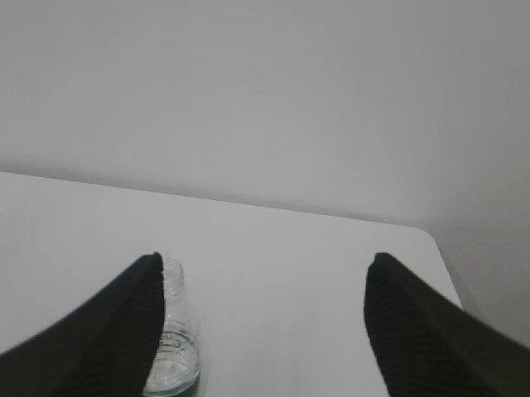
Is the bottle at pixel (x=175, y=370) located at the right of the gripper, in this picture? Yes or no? no
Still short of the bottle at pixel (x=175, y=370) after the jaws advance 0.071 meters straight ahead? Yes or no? yes
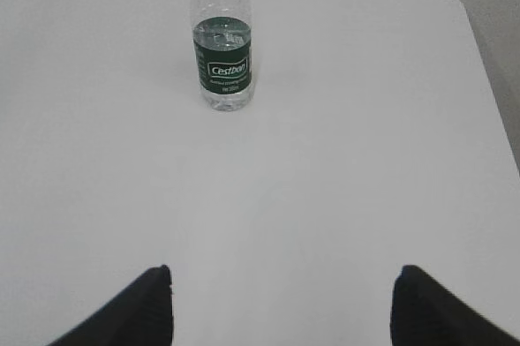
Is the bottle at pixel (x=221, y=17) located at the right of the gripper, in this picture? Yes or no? no
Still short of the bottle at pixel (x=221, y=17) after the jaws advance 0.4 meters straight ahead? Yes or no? no
